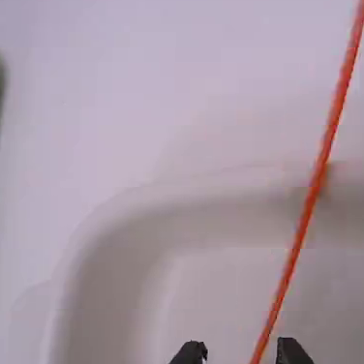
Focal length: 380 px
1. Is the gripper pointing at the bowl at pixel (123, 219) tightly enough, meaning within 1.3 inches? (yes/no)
no
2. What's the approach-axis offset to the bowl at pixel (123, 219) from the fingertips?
6.7 centimeters
